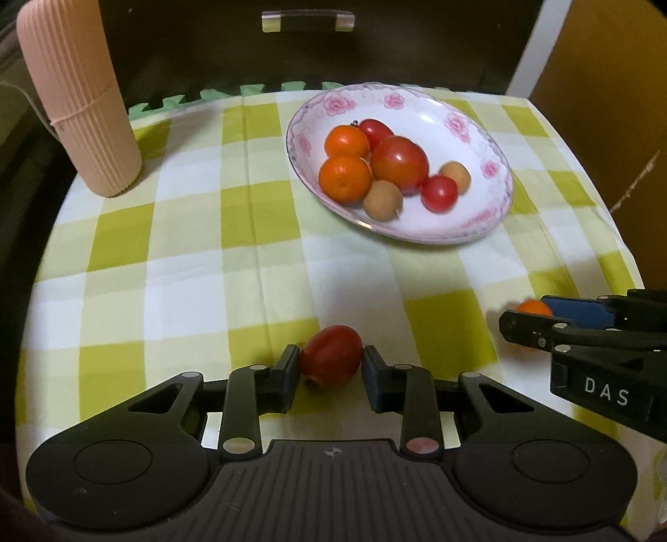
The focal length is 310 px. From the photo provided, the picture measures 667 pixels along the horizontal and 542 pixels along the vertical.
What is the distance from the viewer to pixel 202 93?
0.924ft

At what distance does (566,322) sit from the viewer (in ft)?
0.393

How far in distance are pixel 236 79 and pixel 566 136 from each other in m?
0.846

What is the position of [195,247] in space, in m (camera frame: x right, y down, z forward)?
(-0.096, -0.024, 0.202)

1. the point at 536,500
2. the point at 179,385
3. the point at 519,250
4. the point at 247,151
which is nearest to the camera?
the point at 536,500

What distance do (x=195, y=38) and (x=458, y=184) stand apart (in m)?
0.297

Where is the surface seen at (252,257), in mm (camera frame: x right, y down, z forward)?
(-54, -17, 203)

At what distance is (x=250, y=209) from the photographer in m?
0.220

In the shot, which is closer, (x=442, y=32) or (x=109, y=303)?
(x=109, y=303)

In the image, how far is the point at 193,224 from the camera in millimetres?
210

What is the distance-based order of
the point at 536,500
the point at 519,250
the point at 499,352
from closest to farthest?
1. the point at 536,500
2. the point at 499,352
3. the point at 519,250

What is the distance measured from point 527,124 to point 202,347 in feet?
1.414

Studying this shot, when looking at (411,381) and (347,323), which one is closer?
(411,381)

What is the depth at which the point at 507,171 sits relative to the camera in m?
0.219

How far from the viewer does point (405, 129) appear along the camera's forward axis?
26.4cm

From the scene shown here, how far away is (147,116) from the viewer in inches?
10.35

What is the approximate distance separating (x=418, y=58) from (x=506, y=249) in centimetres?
24.5

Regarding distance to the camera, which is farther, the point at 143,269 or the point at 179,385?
the point at 143,269

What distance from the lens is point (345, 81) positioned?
31.0 cm

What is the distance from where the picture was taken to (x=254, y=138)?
254 millimetres

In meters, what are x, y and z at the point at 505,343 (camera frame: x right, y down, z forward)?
(0.121, 0.043, 0.192)

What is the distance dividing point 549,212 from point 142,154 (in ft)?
1.309

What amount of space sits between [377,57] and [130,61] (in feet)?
0.912
